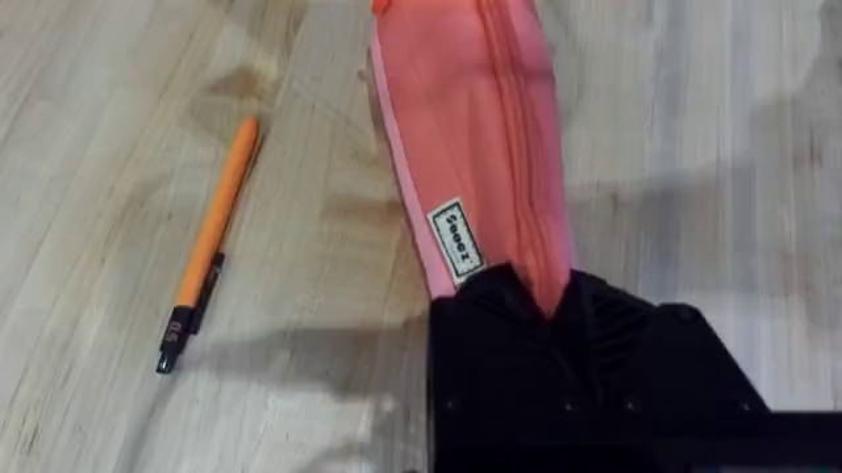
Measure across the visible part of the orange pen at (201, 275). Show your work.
Actual span ≈ 14.3 cm
Endpoints: (167, 372), (256, 119)
Apparent span = √((256 − 167)² + (372 − 119)²) = 268 px
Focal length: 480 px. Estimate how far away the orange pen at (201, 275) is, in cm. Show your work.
Depth = focal length × actual span ÷ apparent span = 480 × 14.3 ÷ 268 = 25.6 cm
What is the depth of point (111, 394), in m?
0.232
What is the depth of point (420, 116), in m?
0.218
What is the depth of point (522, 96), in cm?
19.7
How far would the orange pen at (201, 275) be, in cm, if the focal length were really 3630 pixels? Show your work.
Depth = focal length × actual span ÷ apparent span = 3630 × 14.3 ÷ 268 = 193.7 cm
